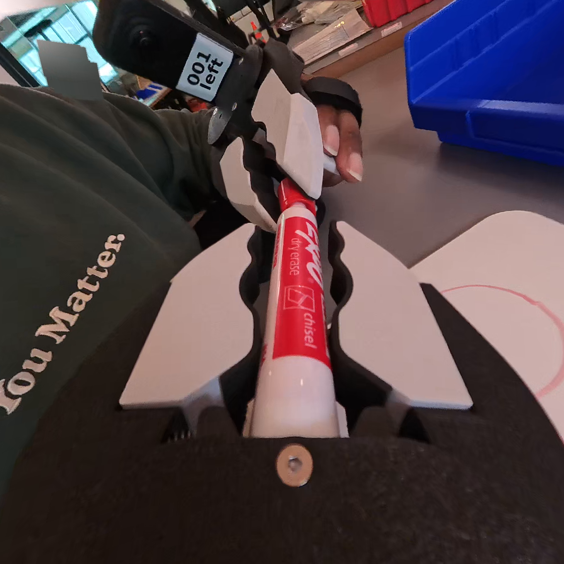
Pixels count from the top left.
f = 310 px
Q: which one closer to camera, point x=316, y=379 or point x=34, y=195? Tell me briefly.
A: Should be point x=316, y=379.
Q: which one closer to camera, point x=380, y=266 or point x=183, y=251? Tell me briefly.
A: Should be point x=380, y=266.
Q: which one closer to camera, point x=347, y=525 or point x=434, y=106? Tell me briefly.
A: Should be point x=347, y=525.
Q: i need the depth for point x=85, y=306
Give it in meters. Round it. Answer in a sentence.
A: I'd say 0.21 m.
